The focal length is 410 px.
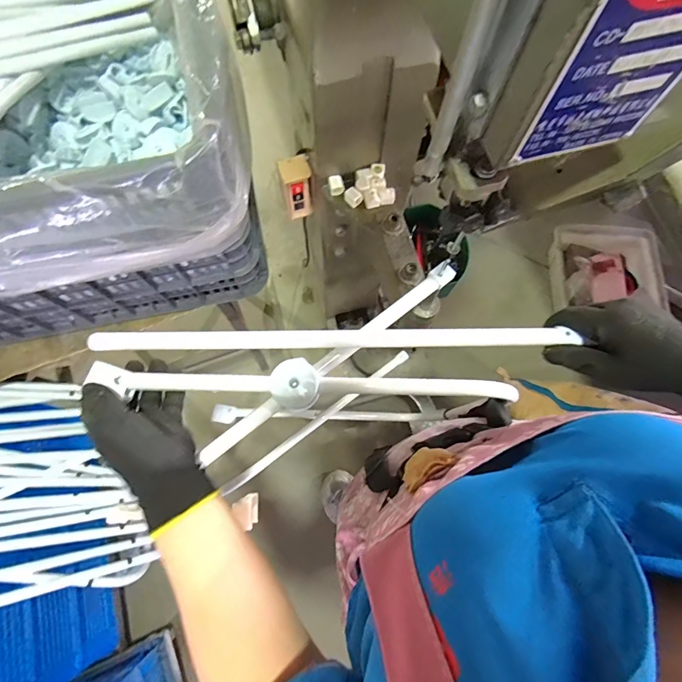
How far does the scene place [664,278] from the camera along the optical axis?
5.452 feet

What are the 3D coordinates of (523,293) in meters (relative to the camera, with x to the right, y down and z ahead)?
(0.672, -0.173, 1.512)

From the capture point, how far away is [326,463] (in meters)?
1.39

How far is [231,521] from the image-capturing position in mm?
352

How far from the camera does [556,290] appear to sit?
154.8 cm

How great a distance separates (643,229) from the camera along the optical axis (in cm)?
163.6

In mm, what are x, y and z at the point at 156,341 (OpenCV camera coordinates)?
(-175, 1, 390)

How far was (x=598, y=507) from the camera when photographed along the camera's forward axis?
0.623 feet

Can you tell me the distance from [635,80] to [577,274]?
5.040 feet

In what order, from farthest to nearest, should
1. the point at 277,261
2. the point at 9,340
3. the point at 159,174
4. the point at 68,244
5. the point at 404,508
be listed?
the point at 277,261 > the point at 9,340 > the point at 68,244 > the point at 159,174 > the point at 404,508

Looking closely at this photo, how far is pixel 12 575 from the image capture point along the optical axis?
73.2 cm

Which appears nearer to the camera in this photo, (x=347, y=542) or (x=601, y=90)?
(x=601, y=90)

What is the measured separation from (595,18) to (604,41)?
0.58 inches

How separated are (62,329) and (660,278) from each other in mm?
2043

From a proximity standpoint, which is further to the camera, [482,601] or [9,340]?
[9,340]

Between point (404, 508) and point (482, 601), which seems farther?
point (404, 508)

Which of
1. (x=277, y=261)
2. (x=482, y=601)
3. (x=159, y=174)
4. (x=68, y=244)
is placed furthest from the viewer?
(x=277, y=261)

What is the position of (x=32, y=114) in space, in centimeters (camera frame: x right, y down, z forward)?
(-45.8, -33.5, 60.8)

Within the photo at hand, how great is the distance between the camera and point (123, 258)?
0.58 metres

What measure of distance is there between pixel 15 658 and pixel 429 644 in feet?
3.59

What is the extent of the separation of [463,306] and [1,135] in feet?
3.94

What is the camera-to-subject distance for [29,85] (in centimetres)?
55.4

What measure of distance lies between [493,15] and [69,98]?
0.68m
